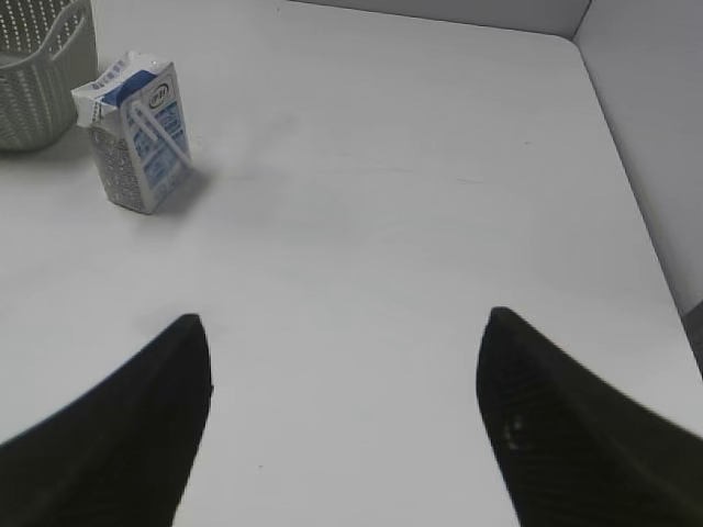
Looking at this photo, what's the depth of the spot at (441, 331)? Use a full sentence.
Seen from the camera, the spot at (441, 331) lies at a depth of 15.5 in.
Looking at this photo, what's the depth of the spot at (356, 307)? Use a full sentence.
Seen from the camera, the spot at (356, 307) lies at a depth of 15.7 in.
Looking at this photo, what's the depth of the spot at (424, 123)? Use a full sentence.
Seen from the camera, the spot at (424, 123) lies at a depth of 21.4 in.
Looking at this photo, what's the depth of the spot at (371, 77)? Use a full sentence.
Seen from the camera, the spot at (371, 77) lies at a depth of 23.1 in.
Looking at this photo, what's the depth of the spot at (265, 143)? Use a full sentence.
Seen from the camera, the spot at (265, 143) lies at a depth of 19.7 in.
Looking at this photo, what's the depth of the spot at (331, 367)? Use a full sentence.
Seen from the camera, the spot at (331, 367) lies at a depth of 14.4 in.
